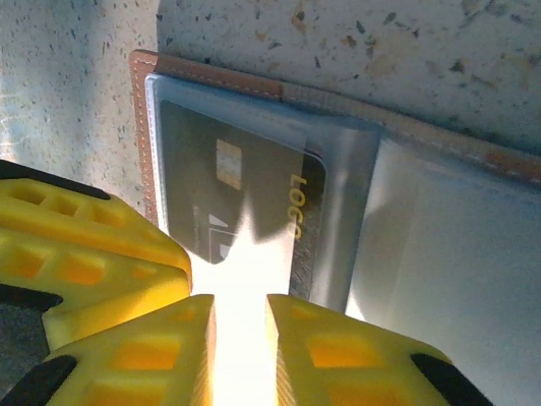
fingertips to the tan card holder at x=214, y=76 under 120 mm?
Yes

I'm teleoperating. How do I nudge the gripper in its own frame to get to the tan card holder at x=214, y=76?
0.01 m left, 0.05 m up, 0.04 m forward

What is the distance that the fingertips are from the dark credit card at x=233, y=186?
0.03 m

